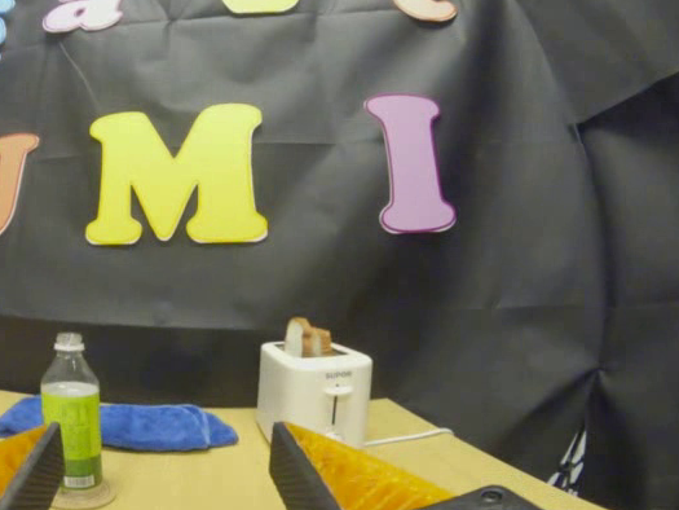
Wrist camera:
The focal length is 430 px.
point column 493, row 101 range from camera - 81.9 centimeters
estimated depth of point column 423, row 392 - 74.8 centimeters
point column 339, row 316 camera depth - 73.5 centimeters
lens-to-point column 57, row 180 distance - 68.0 centimeters
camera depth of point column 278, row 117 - 77.1 centimeters
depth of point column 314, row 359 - 53.5 centimeters
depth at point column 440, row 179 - 77.0 centimeters
